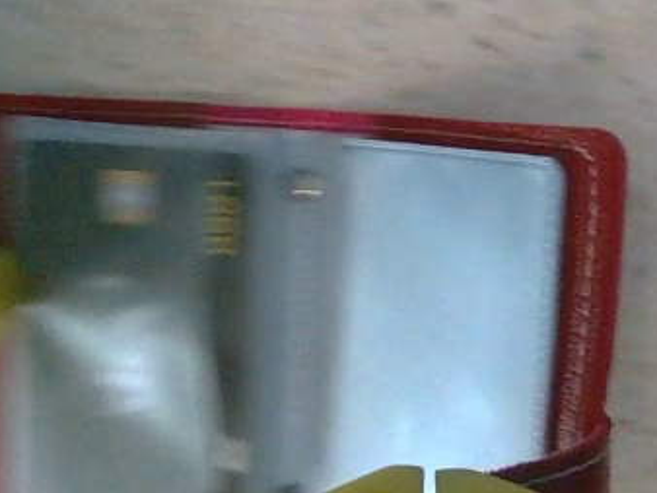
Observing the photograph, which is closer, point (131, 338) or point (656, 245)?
point (656, 245)

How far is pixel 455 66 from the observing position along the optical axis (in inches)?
5.99

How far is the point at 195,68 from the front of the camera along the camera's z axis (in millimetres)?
166

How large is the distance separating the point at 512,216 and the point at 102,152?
0.09 metres

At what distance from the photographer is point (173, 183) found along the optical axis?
16.3 cm

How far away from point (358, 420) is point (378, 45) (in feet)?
0.26

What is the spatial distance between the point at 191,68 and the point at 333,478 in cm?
9.3

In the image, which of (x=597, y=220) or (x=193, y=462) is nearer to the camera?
(x=597, y=220)

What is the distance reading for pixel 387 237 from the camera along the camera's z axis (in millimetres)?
156

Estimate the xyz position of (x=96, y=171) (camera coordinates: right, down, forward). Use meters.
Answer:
(-0.049, -0.016, 0.168)

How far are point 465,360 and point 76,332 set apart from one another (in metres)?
0.09

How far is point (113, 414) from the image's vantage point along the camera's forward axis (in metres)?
0.17

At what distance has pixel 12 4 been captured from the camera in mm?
174

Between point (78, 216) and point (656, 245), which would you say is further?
point (78, 216)

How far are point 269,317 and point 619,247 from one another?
7.4 centimetres

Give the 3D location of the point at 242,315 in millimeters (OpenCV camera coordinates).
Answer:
(-18, 14, 164)

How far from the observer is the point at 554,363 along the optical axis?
153mm

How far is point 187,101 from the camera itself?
6.62 inches

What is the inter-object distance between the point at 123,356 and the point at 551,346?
91mm

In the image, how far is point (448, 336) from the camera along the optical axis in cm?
15.7

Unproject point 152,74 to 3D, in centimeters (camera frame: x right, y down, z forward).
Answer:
(-3.8, -3.7, 16.9)
